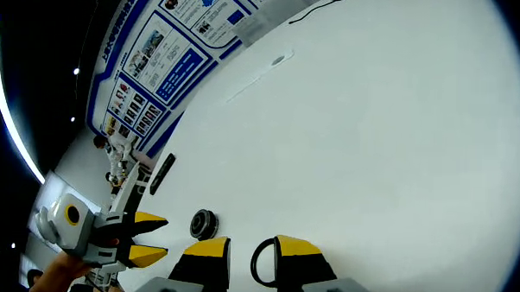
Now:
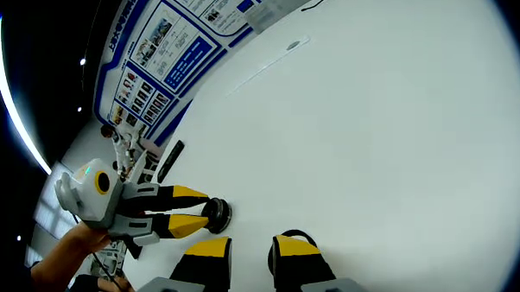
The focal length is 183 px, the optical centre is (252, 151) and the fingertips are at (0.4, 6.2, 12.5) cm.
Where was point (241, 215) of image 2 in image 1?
[228, 225]
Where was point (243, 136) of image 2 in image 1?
[230, 150]
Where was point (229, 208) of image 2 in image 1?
[216, 219]
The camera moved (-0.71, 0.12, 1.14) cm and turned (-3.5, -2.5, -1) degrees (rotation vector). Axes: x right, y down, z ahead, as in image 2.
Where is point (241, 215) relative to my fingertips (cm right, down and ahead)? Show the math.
Same point in image 1: (228, 225)
Lens distortion: small
Without the rotation = (228, 225) rotated by (3.5, 2.5, 1) degrees = (235, 212)
Disparity in x = 235 - 241 = -6 px, too small to triangulate
Depth by eye ~ 19.7 cm
Right of the camera ~ -1.2 cm
Down from the camera ~ 7.2 cm
Offset = (right, down, depth) - fingertips = (-1.2, 7.2, 19.7) - (0.4, 6.2, 12.5) = (-1.6, 1.0, 7.2) cm
Between the fingers? no
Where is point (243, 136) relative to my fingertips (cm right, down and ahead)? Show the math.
Same point in image 1: (230, 150)
Lens distortion: small
Without the rotation = (230, 150) rotated by (3.5, 2.5, 1) degrees = (238, 139)
Disparity in x = 238 - 243 = -5 px, too small to triangulate
Depth by eye ~ 30.0 cm
Right of the camera = (x - centre x) * depth / focal length = (243 - 252) * 30.0 / 183 = -1.5 cm
Down from the camera = (y - centre y) * depth / focal length = (136 - 151) * 30.0 / 183 = -2.5 cm
Offset = (right, down, depth) - fingertips = (-1.5, -2.5, 30.0) - (0.4, 6.2, 12.5) = (-1.9, -8.7, 17.5) cm
Between the fingers? no
